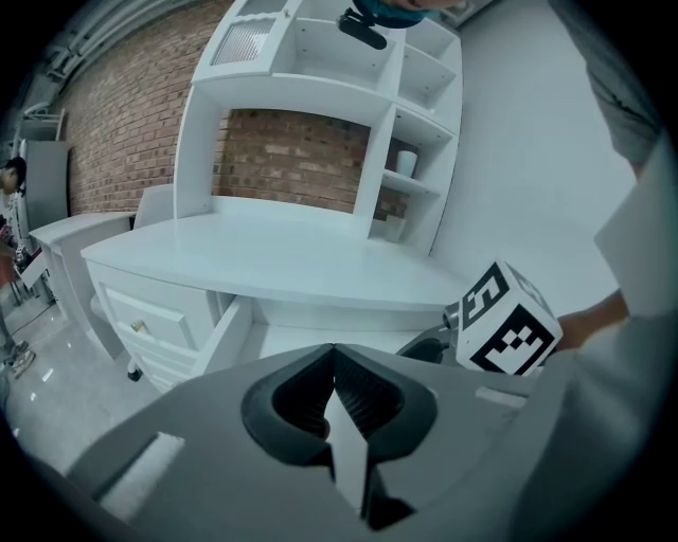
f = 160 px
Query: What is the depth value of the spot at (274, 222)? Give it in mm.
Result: The spot at (274, 222) sits about 584 mm away.
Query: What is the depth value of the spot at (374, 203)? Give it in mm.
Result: The spot at (374, 203) sits about 508 mm away.
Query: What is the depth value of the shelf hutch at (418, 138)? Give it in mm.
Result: The shelf hutch at (418, 138) sits about 537 mm away.
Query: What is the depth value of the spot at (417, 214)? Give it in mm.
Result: The spot at (417, 214) sits about 661 mm away.
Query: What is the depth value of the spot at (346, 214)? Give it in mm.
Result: The spot at (346, 214) sits about 732 mm away.
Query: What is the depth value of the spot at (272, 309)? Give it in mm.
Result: The spot at (272, 309) sits about 280 mm away.
